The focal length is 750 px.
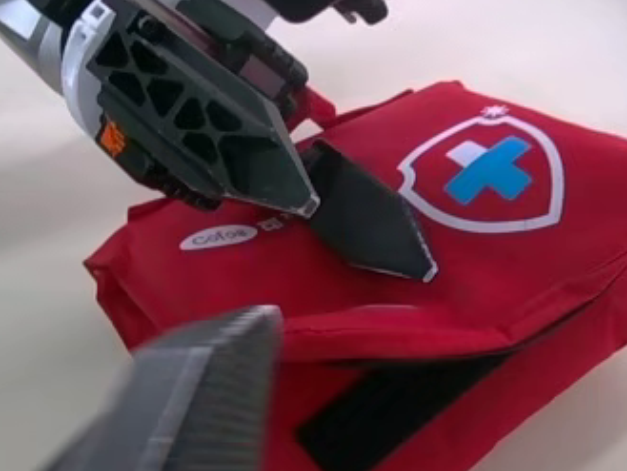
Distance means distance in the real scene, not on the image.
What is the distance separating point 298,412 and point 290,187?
79mm

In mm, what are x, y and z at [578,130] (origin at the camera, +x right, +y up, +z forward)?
(102, 41, 280)

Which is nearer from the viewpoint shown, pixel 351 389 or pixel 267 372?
pixel 267 372

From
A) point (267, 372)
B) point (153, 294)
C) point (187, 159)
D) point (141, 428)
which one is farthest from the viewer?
point (153, 294)

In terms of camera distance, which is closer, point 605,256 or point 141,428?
point 141,428

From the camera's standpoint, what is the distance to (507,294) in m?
0.24

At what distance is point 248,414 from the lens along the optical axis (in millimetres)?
89

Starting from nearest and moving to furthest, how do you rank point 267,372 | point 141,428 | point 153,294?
point 141,428
point 267,372
point 153,294

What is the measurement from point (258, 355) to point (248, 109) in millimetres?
120

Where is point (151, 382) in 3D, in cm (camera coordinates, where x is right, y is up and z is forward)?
(-1.6, -1.5, 7.6)

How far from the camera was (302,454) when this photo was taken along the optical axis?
0.23 m

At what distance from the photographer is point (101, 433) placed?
0.07 metres

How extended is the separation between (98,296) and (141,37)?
112mm

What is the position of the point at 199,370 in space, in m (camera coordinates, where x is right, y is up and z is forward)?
(-0.012, -0.014, 0.077)

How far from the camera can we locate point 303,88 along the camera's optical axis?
0.931ft

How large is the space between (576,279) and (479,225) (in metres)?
0.04

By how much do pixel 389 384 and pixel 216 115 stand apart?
10.2cm

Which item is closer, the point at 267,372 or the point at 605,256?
the point at 267,372

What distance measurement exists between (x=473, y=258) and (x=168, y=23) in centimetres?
12.2

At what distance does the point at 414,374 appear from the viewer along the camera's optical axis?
24.4 cm

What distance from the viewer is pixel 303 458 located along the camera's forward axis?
23.0cm

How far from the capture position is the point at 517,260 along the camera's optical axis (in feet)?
0.82

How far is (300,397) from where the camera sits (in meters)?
0.24
